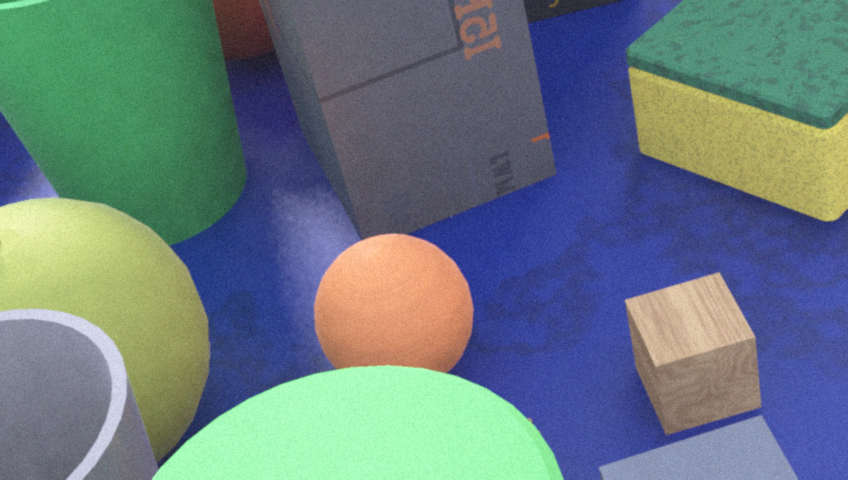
(1) what is distance between the ball at pixel (x=393, y=306) and the cube at pixel (x=694, y=353)
No need to be exact.
Solution: 8 cm.
(2) camera to the ball at pixel (x=393, y=306) distance pls
No need to be exact.
Solution: 37 cm.
(3) How far is the spot at (x=166, y=184) from where the picture was taken? No need to be exact.
Solution: 46 cm.
(4) the depth at the cube at pixel (x=694, y=353)? No need to be exact.
Solution: 35 cm.
(5) How far into the scene is the spot at (x=630, y=97), counting from the camera? No need to be exact.
Solution: 48 cm.
(6) How far do you reckon the spot at (x=473, y=281) is from the spot at (x=366, y=289)? No need to be exact.
Solution: 6 cm.
(7) the depth at the spot at (x=366, y=289)? No need to be exact.
Solution: 37 cm.
(8) The spot at (x=339, y=116) and the spot at (x=432, y=378): which of them is farther from the lens?
Solution: The spot at (x=339, y=116).
